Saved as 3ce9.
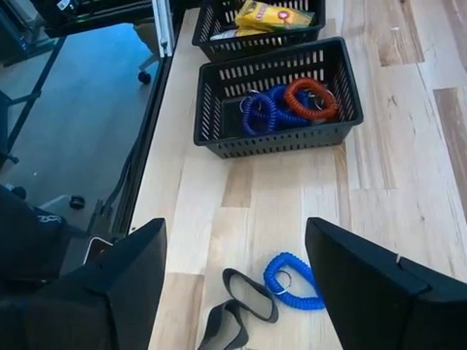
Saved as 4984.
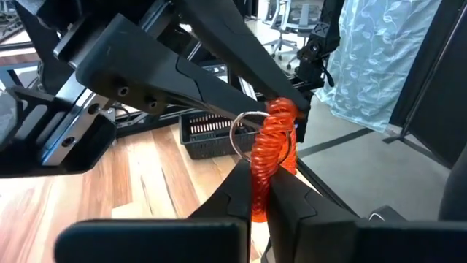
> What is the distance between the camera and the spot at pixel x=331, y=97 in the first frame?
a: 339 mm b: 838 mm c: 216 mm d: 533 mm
a
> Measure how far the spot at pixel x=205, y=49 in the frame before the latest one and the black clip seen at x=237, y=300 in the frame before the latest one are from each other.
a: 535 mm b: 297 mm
b
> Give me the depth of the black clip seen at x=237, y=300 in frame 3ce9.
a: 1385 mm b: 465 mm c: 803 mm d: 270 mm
d
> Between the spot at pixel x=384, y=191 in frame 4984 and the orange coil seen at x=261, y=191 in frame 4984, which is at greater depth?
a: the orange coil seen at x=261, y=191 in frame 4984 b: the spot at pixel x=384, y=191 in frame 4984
b
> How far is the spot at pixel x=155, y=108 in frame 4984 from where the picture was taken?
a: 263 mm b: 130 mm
b
